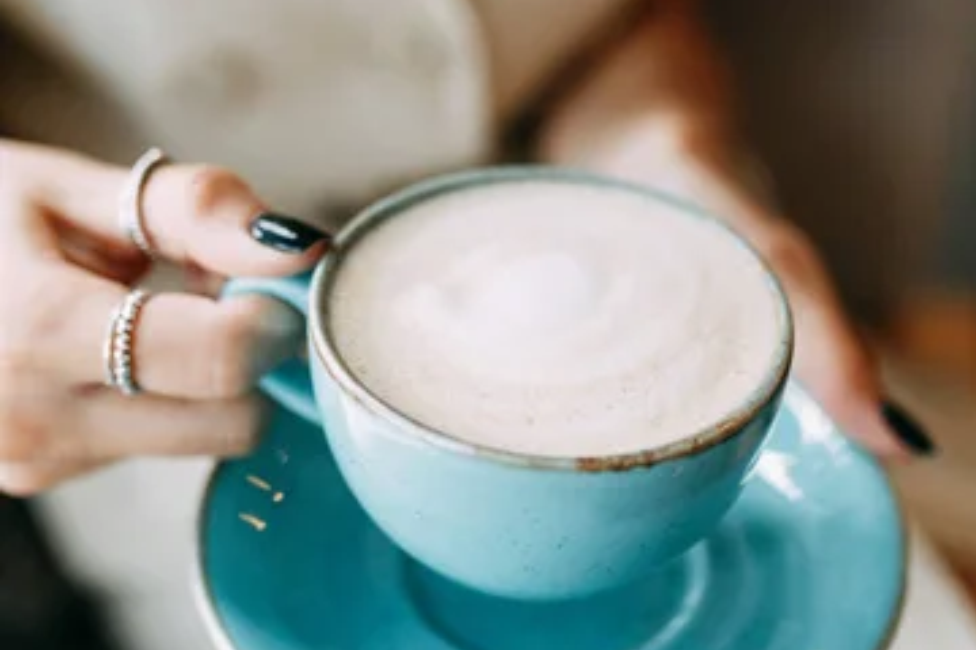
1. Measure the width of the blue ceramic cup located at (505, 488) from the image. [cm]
I'd say 10.7 cm.
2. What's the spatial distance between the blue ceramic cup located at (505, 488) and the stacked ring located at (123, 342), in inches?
I'd say 4.1 in.
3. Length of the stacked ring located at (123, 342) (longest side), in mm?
Around 22 mm long.
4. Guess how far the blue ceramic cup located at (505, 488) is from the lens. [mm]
About 490 mm.
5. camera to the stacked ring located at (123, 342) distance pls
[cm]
Somewhere near 54.4 cm.
